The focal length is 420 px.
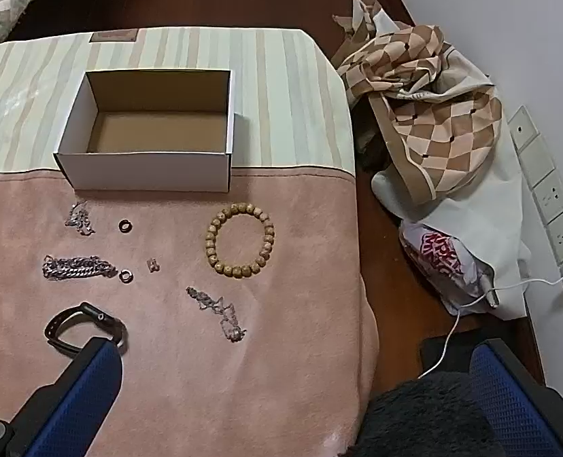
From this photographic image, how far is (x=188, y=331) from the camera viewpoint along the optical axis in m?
0.378

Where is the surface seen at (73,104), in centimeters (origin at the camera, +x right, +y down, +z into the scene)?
(-22.6, -13.3, 40.0)

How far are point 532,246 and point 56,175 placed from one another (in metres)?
0.889

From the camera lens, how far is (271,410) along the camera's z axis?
0.355 m

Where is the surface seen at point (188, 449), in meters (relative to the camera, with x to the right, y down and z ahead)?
(-0.084, 0.196, 0.329)

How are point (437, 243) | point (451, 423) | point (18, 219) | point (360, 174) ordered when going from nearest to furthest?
point (451, 423)
point (18, 219)
point (437, 243)
point (360, 174)

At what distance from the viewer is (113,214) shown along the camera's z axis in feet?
1.381

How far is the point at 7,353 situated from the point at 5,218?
0.502ft

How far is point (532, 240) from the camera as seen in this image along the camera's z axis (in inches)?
31.31

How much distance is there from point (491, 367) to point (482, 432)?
0.886ft

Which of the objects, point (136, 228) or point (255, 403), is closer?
point (255, 403)

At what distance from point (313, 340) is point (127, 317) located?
179 mm

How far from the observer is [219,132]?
0.483 metres

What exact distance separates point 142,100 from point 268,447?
15.85 inches

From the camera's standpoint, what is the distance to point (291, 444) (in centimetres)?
34.1

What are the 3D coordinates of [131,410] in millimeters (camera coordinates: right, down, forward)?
(-136, 165, 337)

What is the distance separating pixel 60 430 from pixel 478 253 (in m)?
0.772

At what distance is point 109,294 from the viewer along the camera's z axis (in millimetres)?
383

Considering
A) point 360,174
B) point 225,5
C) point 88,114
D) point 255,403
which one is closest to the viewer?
point 255,403

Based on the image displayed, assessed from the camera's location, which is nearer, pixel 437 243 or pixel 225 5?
pixel 437 243

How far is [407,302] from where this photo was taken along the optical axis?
34.95 inches

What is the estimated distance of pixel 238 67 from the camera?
53.7 cm

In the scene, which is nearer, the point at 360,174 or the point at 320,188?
the point at 320,188
